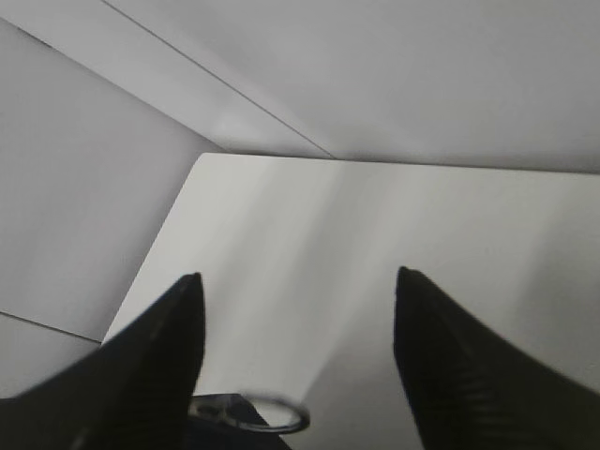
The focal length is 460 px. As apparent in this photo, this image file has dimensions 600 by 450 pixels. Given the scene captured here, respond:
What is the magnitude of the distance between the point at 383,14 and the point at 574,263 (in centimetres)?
12.1

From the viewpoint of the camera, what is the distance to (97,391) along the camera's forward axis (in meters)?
0.069

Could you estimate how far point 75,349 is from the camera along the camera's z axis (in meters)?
0.747

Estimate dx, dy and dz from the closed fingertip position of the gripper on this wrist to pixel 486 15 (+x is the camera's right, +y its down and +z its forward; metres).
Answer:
(0.054, -0.080, 0.012)

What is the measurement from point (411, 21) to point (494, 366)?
0.380ft

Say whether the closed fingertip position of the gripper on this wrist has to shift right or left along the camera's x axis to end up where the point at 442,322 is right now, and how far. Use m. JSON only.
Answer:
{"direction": "right", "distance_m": 0.029}

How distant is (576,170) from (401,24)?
0.340ft

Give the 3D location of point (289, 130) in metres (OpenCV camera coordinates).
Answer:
(-0.011, -0.063, 0.373)

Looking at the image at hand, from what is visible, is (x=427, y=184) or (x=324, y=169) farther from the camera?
(x=324, y=169)

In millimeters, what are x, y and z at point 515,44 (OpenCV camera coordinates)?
(64, -49, 139)

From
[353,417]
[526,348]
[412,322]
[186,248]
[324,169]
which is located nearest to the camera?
[412,322]

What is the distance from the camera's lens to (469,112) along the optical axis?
0.192 m

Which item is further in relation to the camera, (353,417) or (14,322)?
(14,322)

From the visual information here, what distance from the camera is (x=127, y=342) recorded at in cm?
8.4

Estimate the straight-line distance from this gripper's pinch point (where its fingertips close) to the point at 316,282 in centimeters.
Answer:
20.0

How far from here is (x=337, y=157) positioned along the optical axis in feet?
1.251

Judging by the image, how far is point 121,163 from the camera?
71.0 centimetres

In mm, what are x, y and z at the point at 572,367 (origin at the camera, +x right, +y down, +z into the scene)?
(98, 58, 167)

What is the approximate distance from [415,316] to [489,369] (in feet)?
0.082

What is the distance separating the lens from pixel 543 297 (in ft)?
0.612

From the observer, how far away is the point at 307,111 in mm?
298

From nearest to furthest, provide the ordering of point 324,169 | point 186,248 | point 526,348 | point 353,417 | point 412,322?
1. point 412,322
2. point 526,348
3. point 353,417
4. point 324,169
5. point 186,248

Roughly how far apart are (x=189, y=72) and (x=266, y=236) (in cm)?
15.3

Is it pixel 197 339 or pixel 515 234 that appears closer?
pixel 197 339

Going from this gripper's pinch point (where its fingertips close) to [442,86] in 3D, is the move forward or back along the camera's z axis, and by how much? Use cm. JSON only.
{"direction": "forward", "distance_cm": 6.2}

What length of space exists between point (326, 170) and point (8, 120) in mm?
496

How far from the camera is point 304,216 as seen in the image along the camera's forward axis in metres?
0.378
